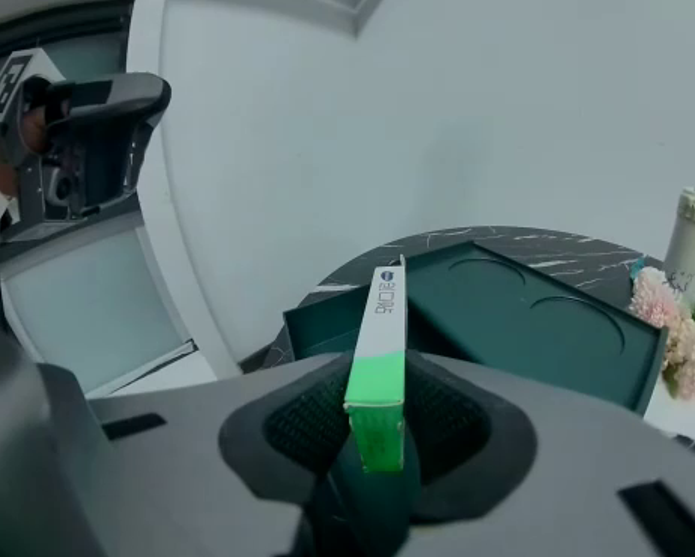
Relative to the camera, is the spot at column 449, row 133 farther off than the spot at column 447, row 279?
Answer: yes
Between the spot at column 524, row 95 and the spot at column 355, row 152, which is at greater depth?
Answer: the spot at column 355, row 152
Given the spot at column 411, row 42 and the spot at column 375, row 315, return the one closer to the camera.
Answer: the spot at column 375, row 315
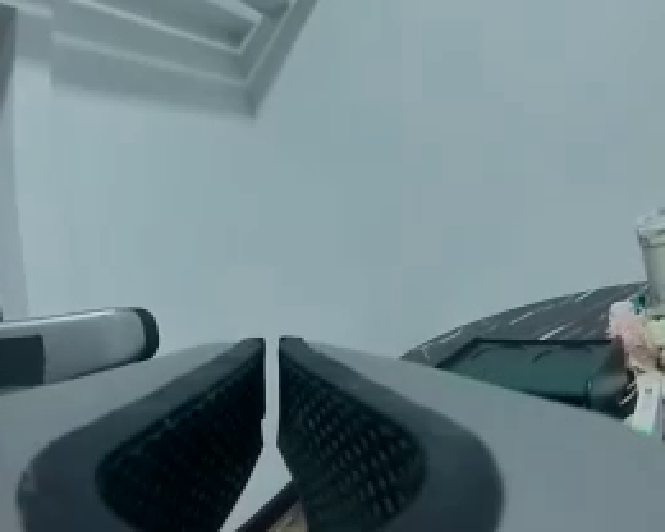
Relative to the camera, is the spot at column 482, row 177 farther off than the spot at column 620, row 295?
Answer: yes
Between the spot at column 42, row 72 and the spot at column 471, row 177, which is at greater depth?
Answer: the spot at column 471, row 177
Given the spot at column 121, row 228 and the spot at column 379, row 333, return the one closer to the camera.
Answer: the spot at column 121, row 228
